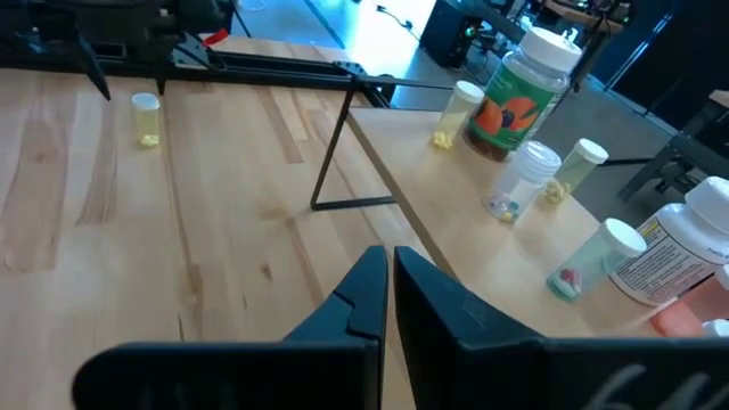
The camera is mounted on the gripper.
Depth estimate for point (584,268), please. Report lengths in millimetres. 241 millimetres.
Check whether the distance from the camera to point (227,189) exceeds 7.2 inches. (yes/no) Yes.
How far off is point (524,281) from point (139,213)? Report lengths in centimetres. 36.2 centimetres.
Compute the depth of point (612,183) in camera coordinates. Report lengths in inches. 106.6 inches.
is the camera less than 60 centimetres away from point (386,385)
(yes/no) Yes.
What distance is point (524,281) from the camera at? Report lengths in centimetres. 25.8 centimetres.
